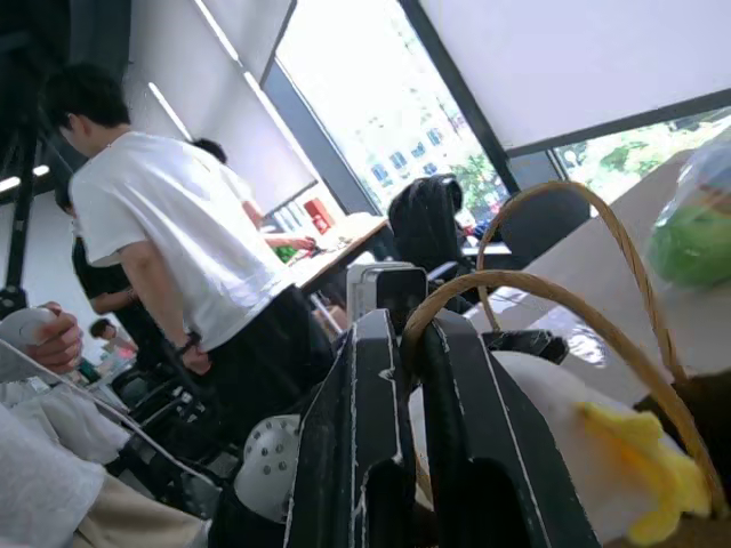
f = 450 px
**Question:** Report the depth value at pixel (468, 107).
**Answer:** 1397 mm

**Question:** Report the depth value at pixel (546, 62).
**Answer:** 1044 mm

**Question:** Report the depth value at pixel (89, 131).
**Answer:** 1137 mm

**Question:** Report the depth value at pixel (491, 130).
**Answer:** 1410 mm

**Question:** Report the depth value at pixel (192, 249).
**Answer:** 1079 mm

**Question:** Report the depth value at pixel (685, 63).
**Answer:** 774 mm

